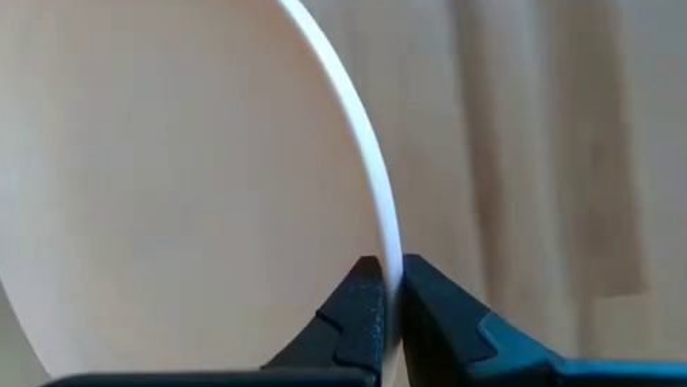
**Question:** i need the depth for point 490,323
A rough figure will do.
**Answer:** 3 in

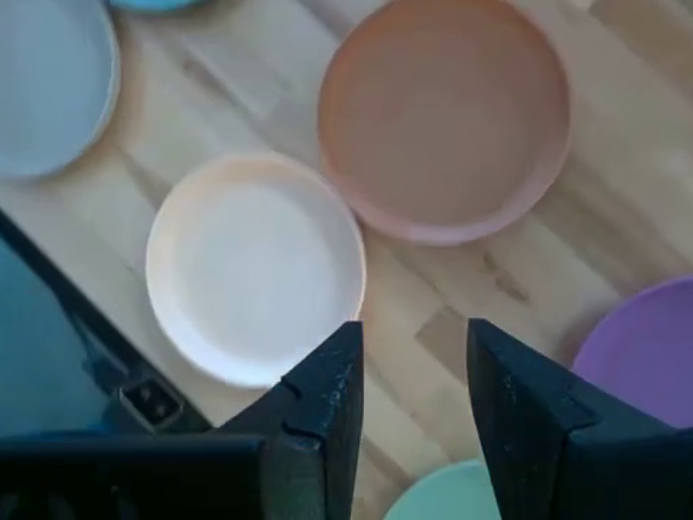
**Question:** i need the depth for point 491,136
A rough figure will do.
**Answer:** 14 in

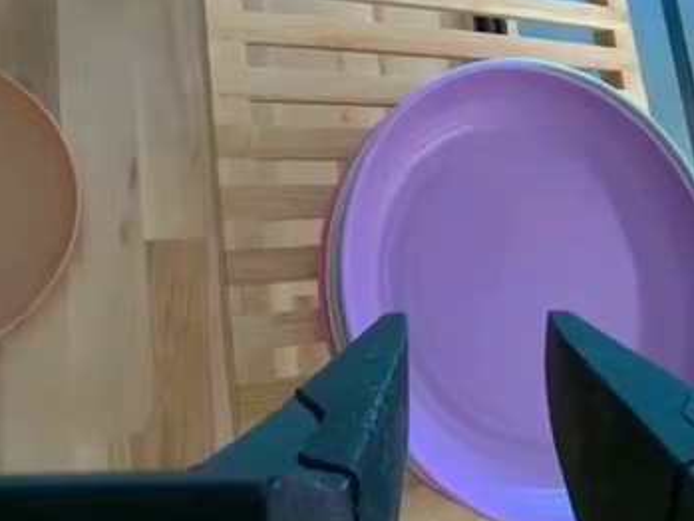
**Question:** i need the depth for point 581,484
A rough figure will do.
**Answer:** 3 in

